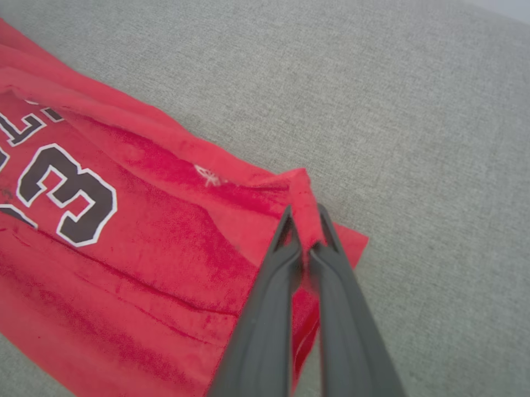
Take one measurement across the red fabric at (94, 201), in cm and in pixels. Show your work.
True size ≈ 16.9 cm
Edge pixels: (19, 348), (145, 103)
Size in pixels = √((145 − 19)² + (348 − 103)²) = 276 px
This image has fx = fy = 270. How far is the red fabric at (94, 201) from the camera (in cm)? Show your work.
Distance from the camera = focal length × true size / size in pixels = 270 × 16.9 / 276 = 16.5 cm
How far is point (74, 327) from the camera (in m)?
0.147
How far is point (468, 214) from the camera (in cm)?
17.1
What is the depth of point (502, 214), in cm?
17.2
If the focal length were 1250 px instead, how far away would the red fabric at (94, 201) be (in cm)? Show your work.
Distance from the camera = focal length × true size / size in pixels = 1250 × 16.9 / 276 = 76.5 cm
